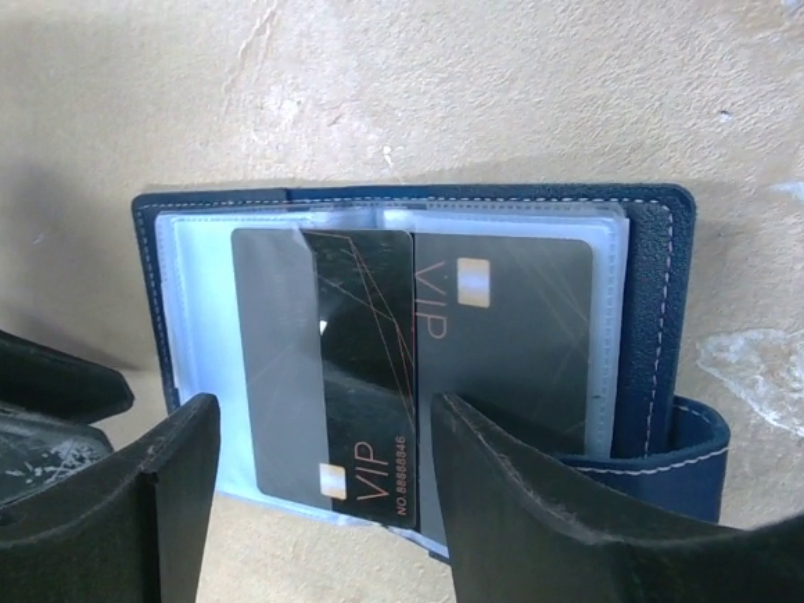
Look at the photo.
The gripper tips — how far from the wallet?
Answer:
7.5 centimetres.
